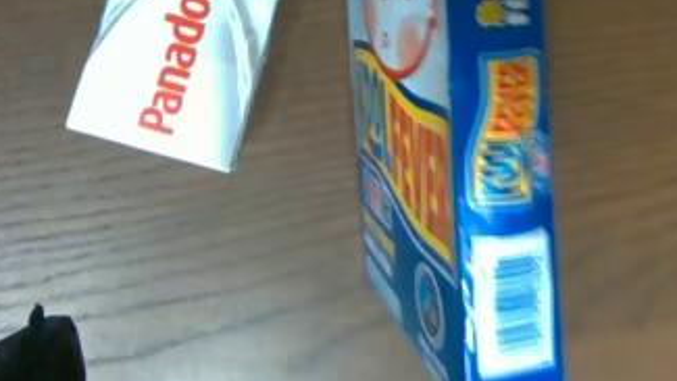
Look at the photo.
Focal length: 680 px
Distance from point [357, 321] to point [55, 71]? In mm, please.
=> It's about 139 mm.
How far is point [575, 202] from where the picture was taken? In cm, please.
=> About 25.8 cm.
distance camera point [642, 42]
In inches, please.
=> I'd say 9.6 in.
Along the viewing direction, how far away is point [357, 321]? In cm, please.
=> Around 26.4 cm.
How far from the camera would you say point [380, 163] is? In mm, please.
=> Approximately 214 mm.
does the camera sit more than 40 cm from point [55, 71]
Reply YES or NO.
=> NO
